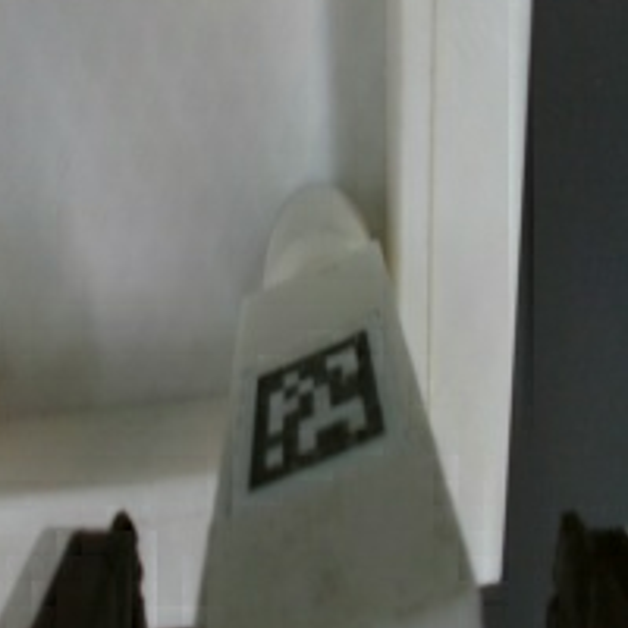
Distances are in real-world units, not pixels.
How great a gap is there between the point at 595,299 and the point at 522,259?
0.081 ft

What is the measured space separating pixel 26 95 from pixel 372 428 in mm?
116

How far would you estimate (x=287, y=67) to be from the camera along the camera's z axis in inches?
5.32

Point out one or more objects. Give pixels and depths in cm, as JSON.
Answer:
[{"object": "leg", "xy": [328, 425], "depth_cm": 7.6}]

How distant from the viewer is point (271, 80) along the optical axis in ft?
0.445

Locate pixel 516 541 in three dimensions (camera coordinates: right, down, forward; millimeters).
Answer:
(69, 44, 171)

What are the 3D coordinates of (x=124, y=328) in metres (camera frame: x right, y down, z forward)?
(-0.057, 0.002, 0.150)

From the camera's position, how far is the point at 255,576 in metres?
0.063

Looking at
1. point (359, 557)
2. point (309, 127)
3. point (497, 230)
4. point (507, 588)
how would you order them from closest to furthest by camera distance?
point (359, 557) < point (497, 230) < point (309, 127) < point (507, 588)

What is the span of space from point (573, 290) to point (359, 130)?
0.073 metres

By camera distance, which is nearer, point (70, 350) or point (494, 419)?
point (494, 419)

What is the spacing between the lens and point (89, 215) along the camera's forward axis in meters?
0.143

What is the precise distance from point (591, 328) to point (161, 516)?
132 millimetres

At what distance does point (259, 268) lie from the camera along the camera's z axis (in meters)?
0.147

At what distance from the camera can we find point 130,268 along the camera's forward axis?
5.75 inches

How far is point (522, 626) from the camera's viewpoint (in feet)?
0.586

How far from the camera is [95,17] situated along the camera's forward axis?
0.432ft

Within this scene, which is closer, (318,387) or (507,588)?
(318,387)
